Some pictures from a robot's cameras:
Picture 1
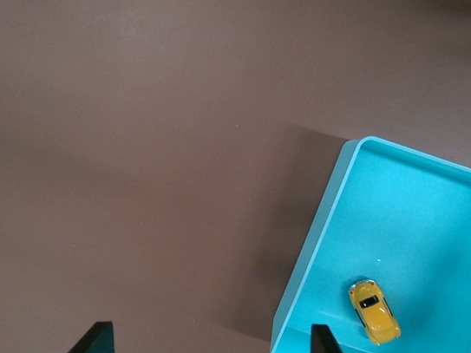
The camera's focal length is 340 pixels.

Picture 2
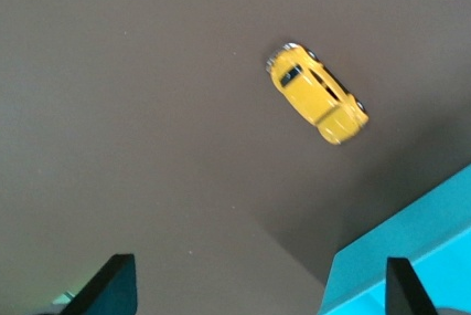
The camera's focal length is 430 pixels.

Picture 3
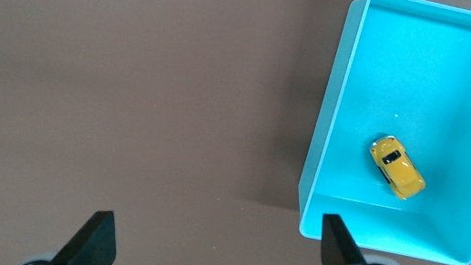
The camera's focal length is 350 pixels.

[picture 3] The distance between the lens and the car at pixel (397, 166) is 51 cm.
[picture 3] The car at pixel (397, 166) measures 4 cm across.
